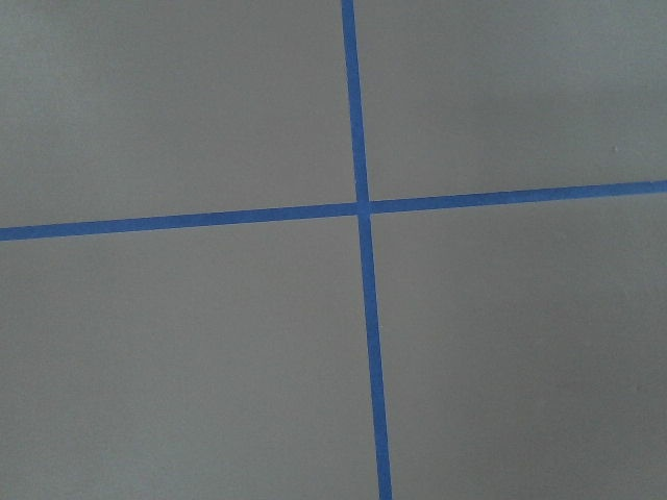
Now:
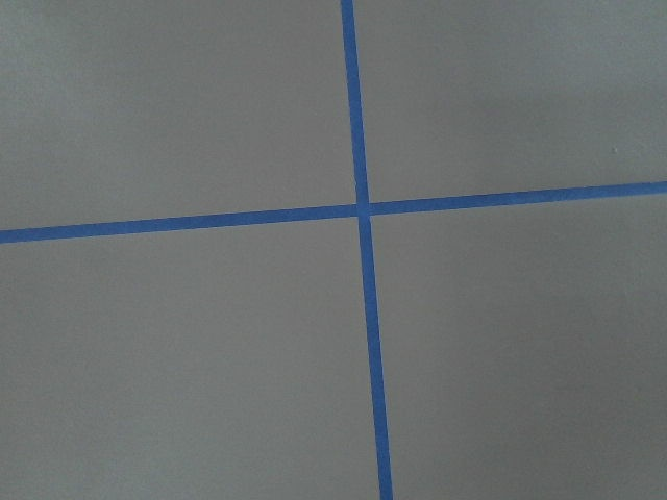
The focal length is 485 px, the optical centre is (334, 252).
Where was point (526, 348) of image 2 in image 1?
[526, 347]
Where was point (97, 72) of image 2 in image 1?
[97, 70]
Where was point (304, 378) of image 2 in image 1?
[304, 377]
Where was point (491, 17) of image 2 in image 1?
[491, 15]
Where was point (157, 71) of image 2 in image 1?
[157, 69]
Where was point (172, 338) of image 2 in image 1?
[171, 336]
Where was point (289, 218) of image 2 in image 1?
[288, 216]
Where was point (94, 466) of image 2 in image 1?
[92, 464]
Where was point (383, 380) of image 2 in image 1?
[382, 379]
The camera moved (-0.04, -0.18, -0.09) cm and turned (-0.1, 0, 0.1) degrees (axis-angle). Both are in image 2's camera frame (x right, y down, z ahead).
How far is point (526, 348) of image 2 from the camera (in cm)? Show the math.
Match in image 1: (526, 347)
Lens distortion: small
Corrected for the turn = (526, 347) rotated by (0.1, 0, -0.1) degrees = (526, 346)
Shift in y = 346 − 348 = -2 px, too small to triangulate
Depth by eye ≈ 38.4 cm
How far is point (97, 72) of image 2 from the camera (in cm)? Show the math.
Match in image 1: (97, 70)
Lens distortion: small
Corrected for the turn = (97, 70) rotated by (0.1, 0, -0.1) degrees = (97, 69)
Shift in y = 69 − 72 = -3 px, too small to triangulate
Depth by eye ≈ 38.3 cm
